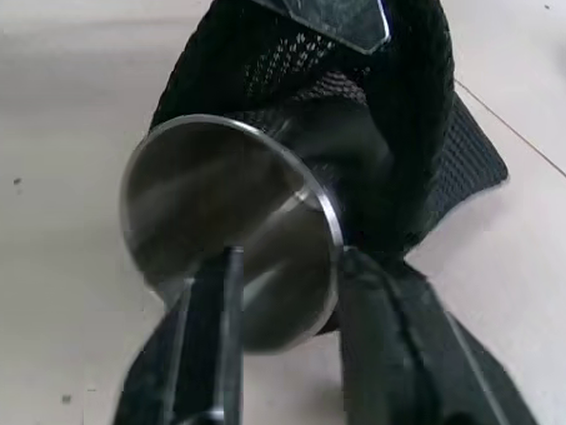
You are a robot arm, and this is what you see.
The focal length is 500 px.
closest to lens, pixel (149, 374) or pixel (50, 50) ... pixel (149, 374)
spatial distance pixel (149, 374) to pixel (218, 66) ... 3.3 inches
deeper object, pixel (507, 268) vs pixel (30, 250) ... pixel (507, 268)
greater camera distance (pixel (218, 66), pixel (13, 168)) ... pixel (13, 168)
